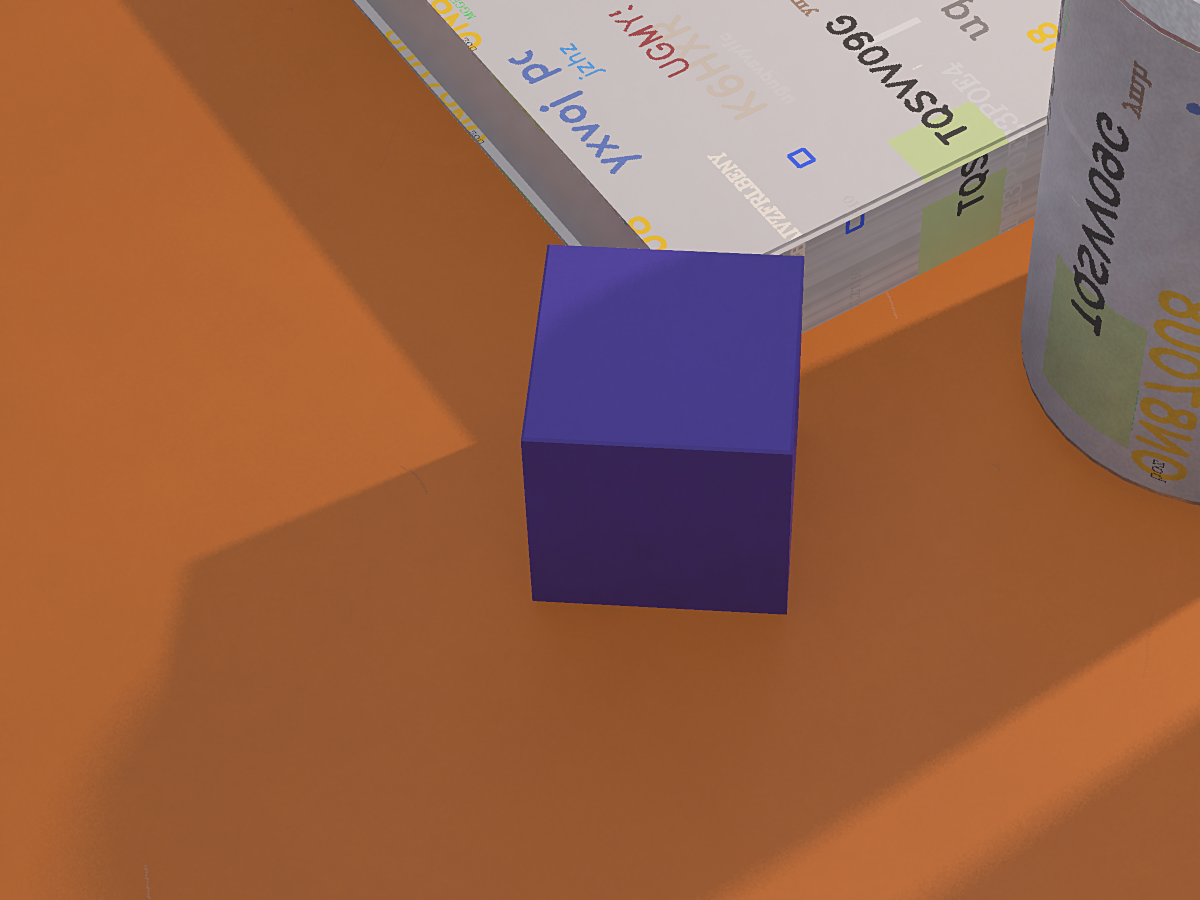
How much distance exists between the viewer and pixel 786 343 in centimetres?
49.2

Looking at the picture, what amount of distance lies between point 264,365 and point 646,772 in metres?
0.114

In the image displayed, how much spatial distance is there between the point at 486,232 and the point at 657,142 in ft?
0.137

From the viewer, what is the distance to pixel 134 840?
485 mm

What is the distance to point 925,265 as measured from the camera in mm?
559

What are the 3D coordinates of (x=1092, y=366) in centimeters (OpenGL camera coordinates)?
(8.4, 1.4, -50.9)

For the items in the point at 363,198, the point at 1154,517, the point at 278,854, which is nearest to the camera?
the point at 278,854

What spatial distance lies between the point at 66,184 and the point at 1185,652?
0.234m

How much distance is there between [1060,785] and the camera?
487mm

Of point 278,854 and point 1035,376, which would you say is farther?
point 1035,376

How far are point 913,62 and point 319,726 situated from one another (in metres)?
0.171

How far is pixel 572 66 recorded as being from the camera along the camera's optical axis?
56.2 cm

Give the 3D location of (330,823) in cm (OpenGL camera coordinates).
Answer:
(-4.4, -6.1, -48.6)

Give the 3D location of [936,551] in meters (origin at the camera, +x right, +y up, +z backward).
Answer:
(0.058, -0.018, -0.518)

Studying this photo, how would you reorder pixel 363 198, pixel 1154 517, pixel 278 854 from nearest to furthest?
pixel 278 854, pixel 1154 517, pixel 363 198

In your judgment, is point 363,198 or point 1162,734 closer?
point 1162,734

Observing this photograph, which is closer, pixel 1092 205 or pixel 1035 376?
pixel 1092 205

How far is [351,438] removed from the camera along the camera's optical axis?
53.8 cm

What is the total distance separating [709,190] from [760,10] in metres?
0.049

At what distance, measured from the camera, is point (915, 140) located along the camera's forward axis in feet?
1.795

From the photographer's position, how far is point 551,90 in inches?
21.97

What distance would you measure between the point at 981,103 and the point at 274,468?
0.147 meters

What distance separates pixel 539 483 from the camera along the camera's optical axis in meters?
0.488
